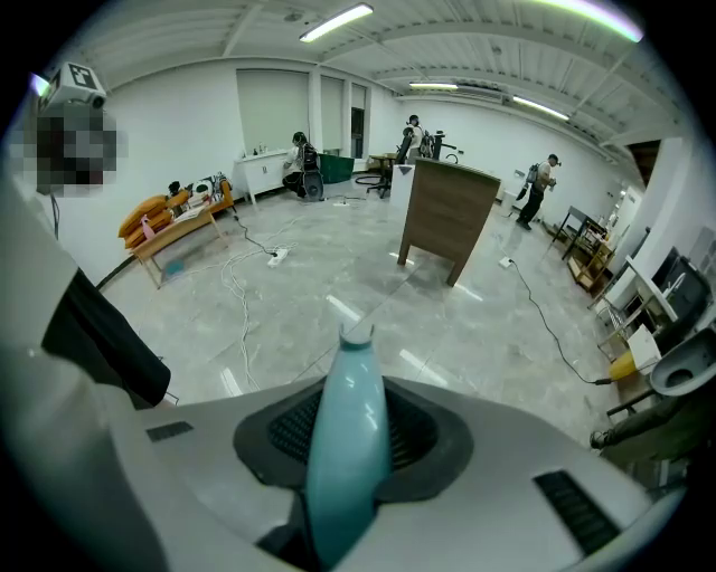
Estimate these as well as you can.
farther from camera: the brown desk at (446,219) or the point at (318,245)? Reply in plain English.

Between the brown desk at (446,219) and the point at (318,245), the more distant from the lens is the point at (318,245).

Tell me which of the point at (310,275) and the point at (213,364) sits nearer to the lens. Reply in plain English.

From the camera's viewpoint, the closer of the point at (310,275) and the point at (213,364) is the point at (213,364).

